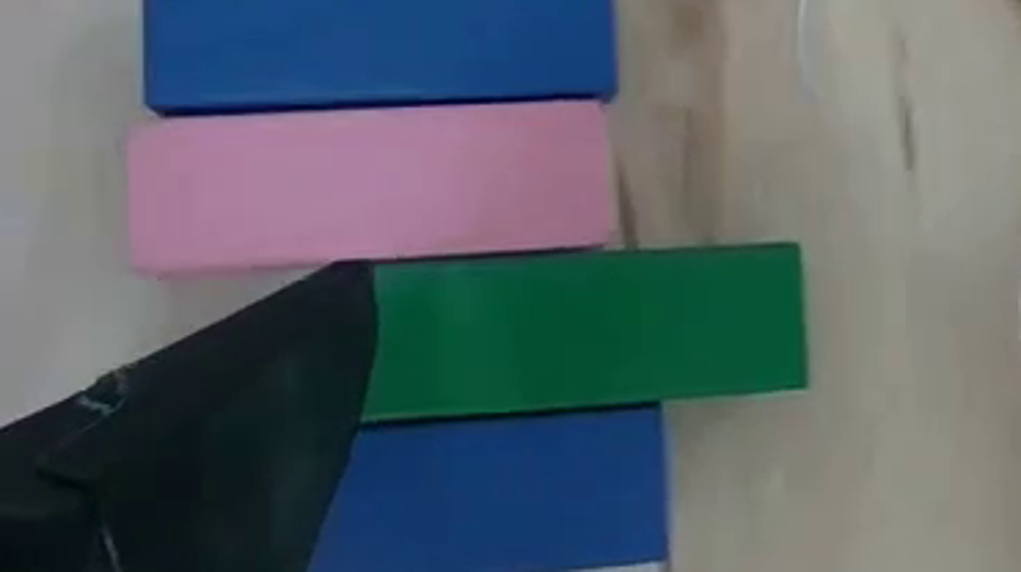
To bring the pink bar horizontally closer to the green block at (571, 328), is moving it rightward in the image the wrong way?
No.
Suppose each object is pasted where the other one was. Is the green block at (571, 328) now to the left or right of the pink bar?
Left.
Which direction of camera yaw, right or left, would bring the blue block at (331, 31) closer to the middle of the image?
Left.
